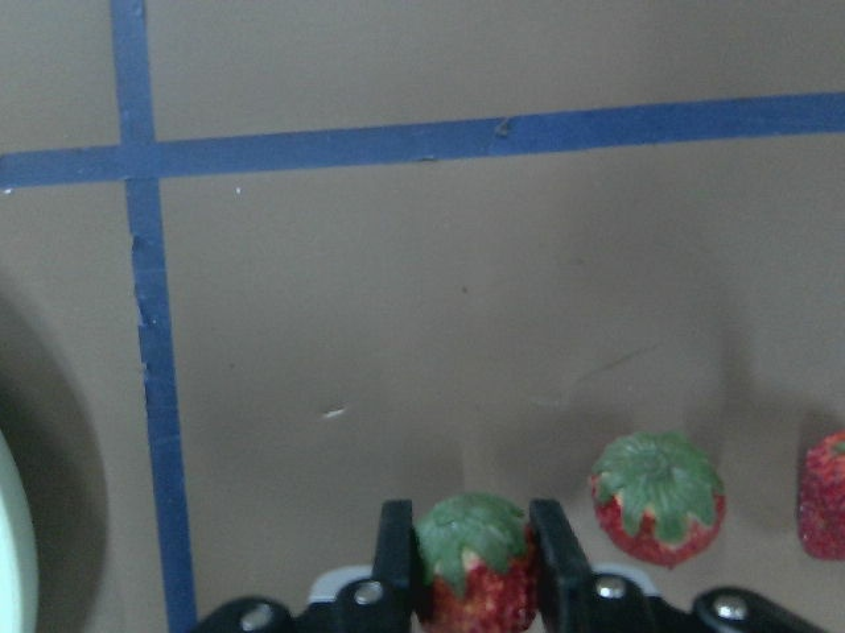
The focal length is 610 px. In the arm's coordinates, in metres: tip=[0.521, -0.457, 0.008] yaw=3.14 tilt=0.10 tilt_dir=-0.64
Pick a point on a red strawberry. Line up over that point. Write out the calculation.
Red strawberry: at (823, 478)
Where the gripper would land: (471, 538)
Offset right in the picture ≈ 0.084 m
Offset up in the picture ≈ 0.018 m
Picture right, in the arm's axes = (cos(yaw), sin(yaw)) = (cos(3.14), sin(3.14)) = (-1.000, 0.002)
Picture up, in the arm's axes = (-sin(yaw), cos(yaw)) = (-0.002, -1.000)
Move = offset right × picture right + offset up × picture up = 0.084 × (-1.000, 0.002) + 0.018 × (-0.002, -1.000) = (-0.084, -0.018) m
Goal = tip + move = (0.521, -0.457) + (-0.084, -0.018) = (0.437, -0.475) m
Length of the move = √((-0.084)² + (-0.018)²) = 0.086 m
Lined up before the move (within 0.02 m)? 0.086 ≥ 0.02, so no
